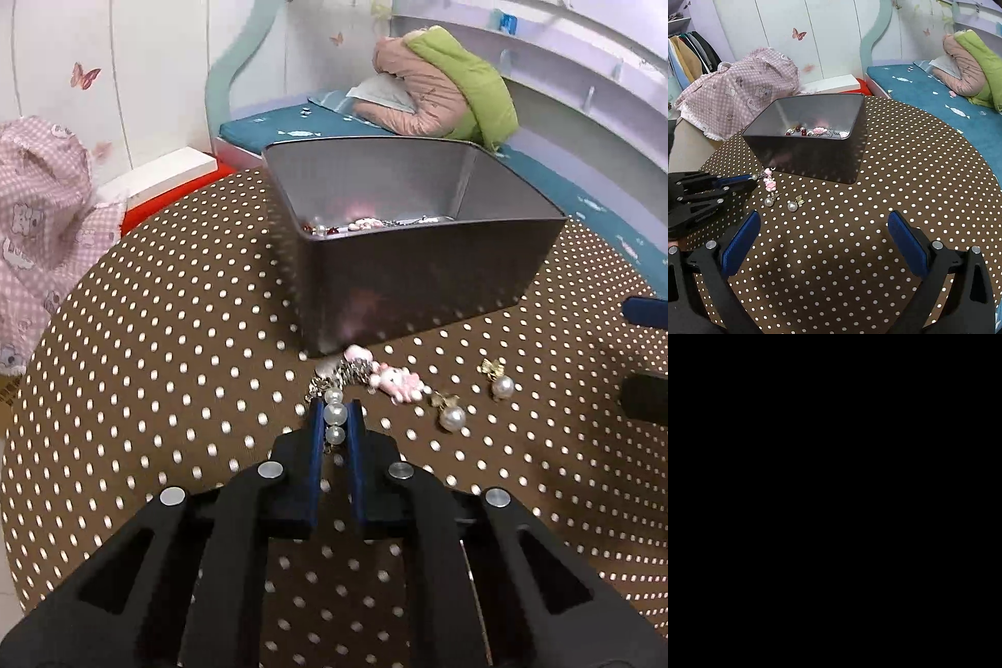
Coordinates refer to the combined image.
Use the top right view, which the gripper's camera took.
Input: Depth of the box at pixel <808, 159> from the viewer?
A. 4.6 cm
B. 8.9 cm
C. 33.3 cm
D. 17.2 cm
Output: D.
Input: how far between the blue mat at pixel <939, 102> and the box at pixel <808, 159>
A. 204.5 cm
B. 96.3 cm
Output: B.
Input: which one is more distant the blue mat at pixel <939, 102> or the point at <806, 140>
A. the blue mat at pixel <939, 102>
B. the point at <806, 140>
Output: A.
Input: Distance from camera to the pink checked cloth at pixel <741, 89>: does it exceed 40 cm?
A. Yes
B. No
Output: A.
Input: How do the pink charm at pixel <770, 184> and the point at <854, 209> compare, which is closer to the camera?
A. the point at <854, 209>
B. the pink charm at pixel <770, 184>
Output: A.
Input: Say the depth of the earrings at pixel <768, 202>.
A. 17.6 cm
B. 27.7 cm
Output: A.
